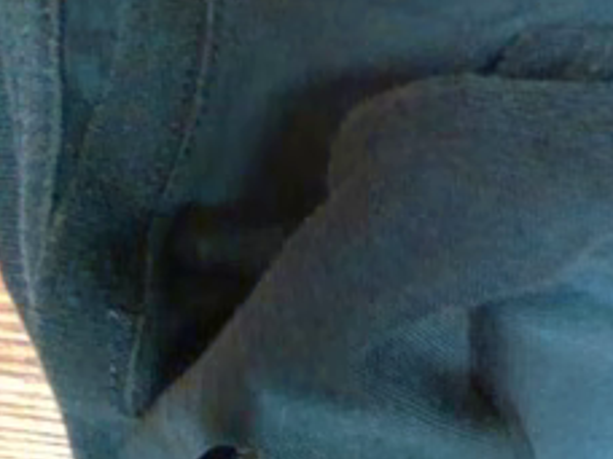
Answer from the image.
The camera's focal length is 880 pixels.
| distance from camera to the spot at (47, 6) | 6 inches |
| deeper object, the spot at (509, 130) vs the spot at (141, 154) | The spot at (141, 154) |
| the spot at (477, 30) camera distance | 6 inches |
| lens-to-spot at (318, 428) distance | 5 inches |
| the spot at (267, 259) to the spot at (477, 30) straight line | 2 inches |
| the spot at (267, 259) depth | 6 inches |
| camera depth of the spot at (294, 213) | 6 inches |
